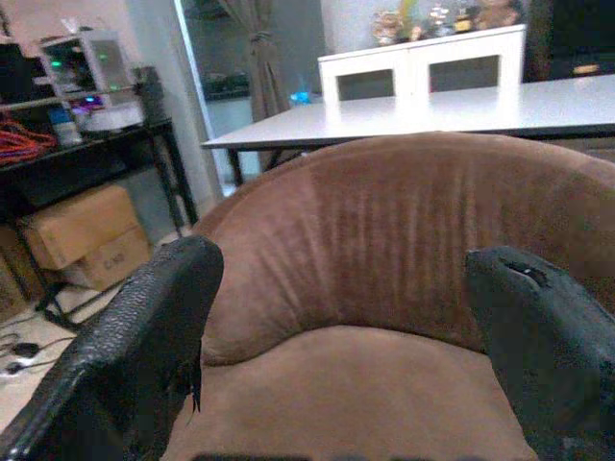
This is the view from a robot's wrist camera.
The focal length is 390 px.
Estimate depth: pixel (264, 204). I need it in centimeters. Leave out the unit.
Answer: 79
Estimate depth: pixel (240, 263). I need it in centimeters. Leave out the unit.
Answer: 75
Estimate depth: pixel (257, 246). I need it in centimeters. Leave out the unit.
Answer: 76
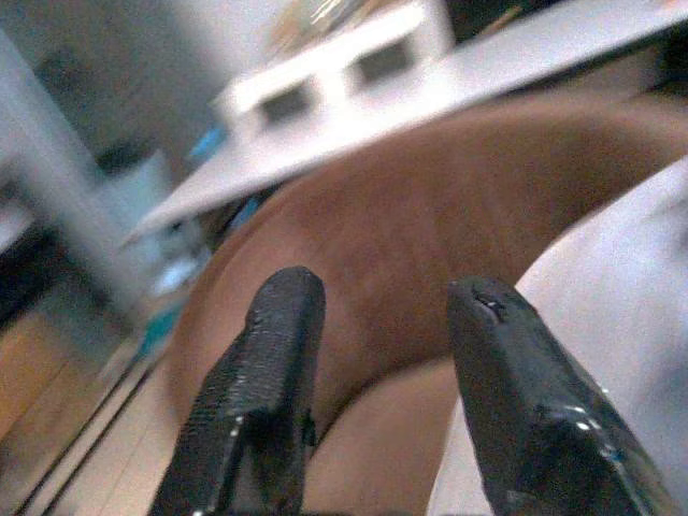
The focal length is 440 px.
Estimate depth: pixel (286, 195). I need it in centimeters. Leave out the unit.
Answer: 75
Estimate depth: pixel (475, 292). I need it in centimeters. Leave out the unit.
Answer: 9
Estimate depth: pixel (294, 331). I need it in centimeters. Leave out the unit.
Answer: 7
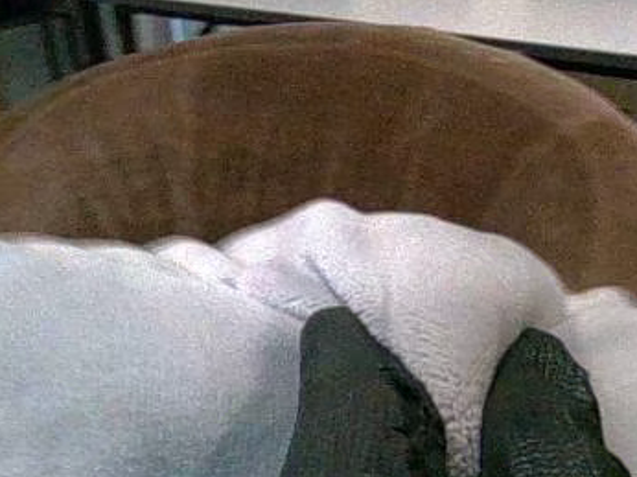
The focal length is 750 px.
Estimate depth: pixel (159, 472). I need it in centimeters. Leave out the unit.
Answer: 9
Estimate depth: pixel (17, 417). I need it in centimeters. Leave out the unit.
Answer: 9
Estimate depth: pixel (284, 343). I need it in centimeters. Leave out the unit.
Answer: 10
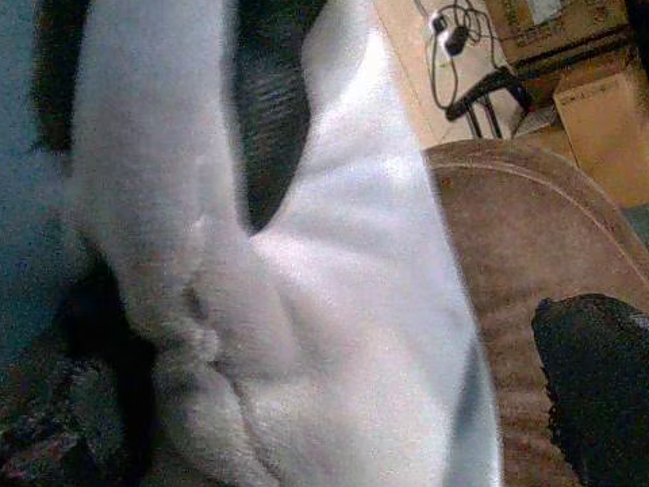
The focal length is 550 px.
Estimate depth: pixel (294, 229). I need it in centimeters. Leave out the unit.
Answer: 8
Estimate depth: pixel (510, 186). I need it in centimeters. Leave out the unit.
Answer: 61
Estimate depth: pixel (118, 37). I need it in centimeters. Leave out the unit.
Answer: 5
